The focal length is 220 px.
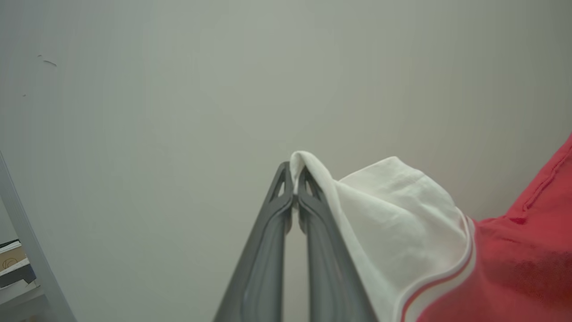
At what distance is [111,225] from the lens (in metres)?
0.370

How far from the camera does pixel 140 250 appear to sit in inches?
15.24

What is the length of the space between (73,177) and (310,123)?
1.390ft

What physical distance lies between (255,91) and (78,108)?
0.301m

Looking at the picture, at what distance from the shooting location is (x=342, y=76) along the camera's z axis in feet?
1.222

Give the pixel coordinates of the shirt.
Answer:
[518, 264]

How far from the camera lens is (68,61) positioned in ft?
1.160

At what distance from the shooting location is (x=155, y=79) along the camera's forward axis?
14.09 inches

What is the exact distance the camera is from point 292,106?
14.65 inches

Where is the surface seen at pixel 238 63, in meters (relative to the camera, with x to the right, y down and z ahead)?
(-0.081, -0.152, 0.367)

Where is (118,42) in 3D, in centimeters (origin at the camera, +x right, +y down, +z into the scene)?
(-28.4, -18.7, 35.6)

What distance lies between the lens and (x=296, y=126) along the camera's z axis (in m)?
0.377

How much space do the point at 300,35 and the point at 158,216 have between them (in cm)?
39.8

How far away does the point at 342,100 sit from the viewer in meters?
0.375

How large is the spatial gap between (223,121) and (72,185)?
0.291 metres
